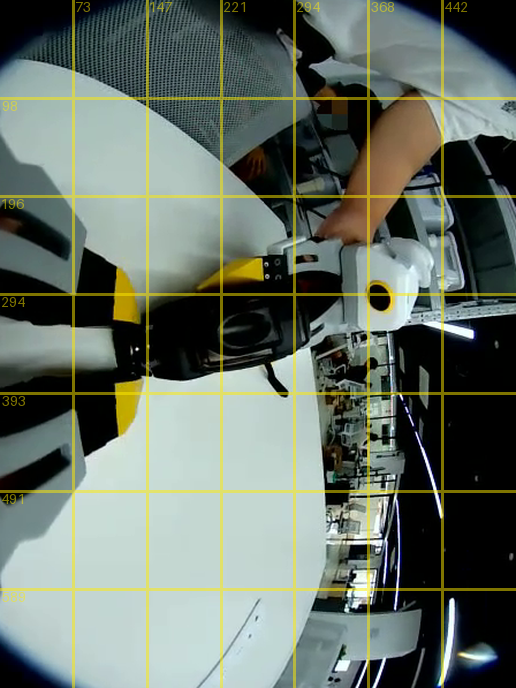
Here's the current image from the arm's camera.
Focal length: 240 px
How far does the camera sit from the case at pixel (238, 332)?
That's 114 mm.
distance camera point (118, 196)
Depth: 114 mm.
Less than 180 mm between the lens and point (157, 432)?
yes
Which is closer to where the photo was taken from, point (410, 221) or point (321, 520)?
point (321, 520)
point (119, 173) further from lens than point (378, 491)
no
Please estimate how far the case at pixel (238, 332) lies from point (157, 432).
~78 mm
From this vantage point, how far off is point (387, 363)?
It's about 5129 mm away.
